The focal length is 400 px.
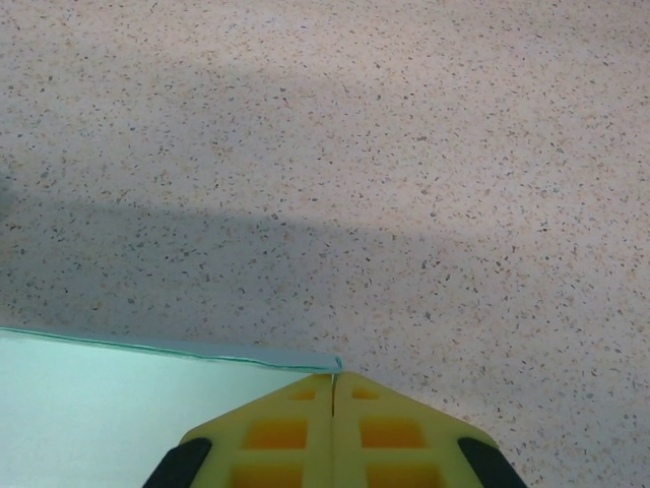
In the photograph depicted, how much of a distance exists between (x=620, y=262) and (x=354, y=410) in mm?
259

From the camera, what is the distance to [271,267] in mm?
241

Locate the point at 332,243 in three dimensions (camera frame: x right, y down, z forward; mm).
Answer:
(4, -3, 249)

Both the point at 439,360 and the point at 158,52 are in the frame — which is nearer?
the point at 439,360

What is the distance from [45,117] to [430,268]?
28.3cm

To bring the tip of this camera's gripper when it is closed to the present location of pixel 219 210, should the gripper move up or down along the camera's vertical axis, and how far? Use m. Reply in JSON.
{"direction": "up", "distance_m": 0.058}

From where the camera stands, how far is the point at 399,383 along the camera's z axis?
218 millimetres

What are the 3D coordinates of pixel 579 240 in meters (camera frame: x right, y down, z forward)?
(0.166, -0.005, 0.259)

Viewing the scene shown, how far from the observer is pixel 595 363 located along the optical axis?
0.228m

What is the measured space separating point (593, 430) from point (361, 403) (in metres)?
0.207

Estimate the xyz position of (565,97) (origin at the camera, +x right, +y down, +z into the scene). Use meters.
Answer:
(0.186, -0.118, 0.307)

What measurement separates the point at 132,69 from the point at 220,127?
0.289 feet

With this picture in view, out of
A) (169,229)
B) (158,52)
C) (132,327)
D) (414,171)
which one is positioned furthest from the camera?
(158,52)

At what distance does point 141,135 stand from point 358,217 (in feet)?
0.525

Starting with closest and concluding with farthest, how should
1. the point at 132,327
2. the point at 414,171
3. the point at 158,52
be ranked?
the point at 132,327 < the point at 414,171 < the point at 158,52

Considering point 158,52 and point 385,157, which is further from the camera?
point 158,52

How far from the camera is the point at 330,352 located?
223 millimetres

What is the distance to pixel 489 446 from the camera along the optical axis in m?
0.061

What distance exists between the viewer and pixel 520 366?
0.225 metres

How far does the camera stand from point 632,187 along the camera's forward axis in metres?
0.277

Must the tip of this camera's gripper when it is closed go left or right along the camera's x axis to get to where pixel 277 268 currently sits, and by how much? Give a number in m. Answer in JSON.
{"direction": "left", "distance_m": 0.031}

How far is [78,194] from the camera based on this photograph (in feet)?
0.830

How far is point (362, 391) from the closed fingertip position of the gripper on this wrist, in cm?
1.4

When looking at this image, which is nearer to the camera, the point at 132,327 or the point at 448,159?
the point at 132,327

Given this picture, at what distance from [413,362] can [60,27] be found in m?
0.360

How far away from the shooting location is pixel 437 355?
225 mm

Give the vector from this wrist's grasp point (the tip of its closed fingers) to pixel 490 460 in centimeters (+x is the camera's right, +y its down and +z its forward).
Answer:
(2.2, -0.4, -3.6)
